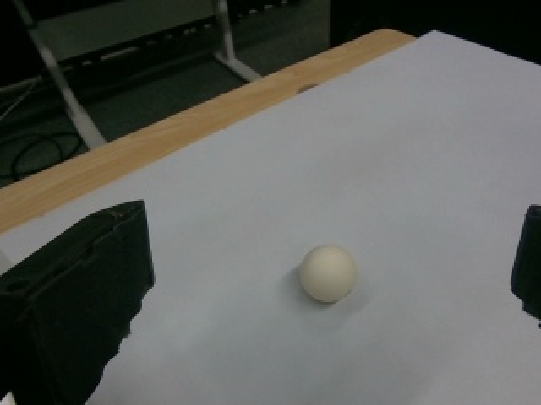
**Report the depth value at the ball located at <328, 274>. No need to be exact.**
around 243 millimeters

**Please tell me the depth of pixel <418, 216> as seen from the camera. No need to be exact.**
around 312 millimeters

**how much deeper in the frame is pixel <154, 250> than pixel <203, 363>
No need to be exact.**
around 68 millimeters

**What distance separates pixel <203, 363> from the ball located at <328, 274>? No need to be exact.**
around 100 millimeters

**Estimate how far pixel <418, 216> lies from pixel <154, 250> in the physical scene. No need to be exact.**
around 226 millimeters

